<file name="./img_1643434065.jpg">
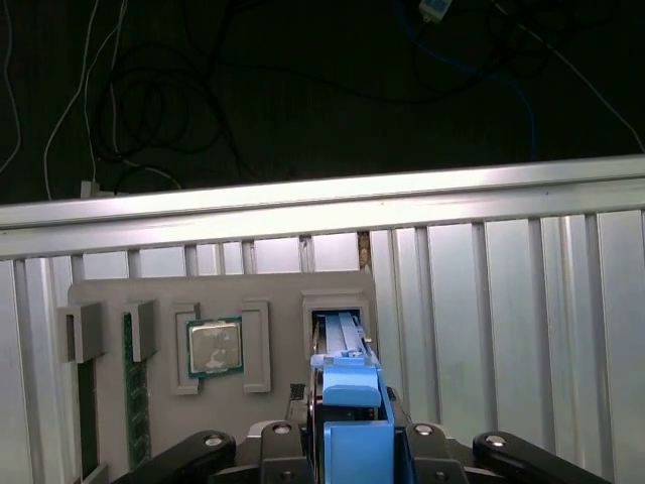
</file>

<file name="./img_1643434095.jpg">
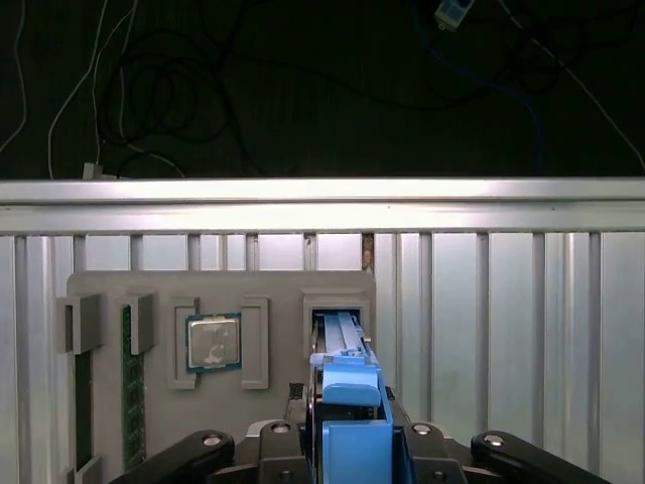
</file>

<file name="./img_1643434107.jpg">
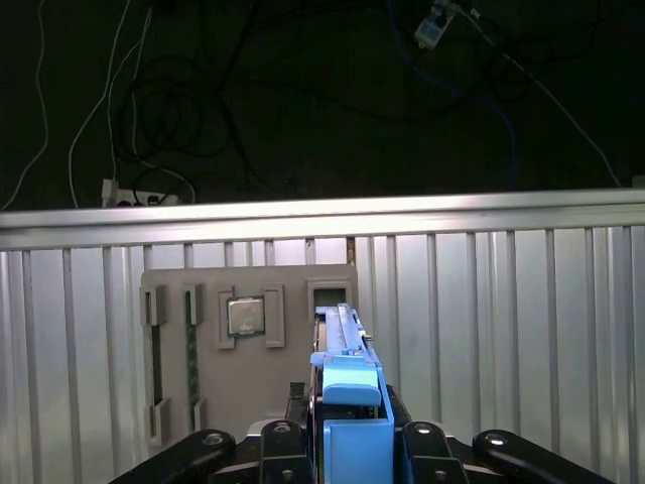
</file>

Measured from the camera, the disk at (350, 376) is 0.13 metres away.
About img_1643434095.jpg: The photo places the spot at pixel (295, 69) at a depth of 1.09 metres.
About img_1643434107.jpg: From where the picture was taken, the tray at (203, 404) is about 0.37 metres away.
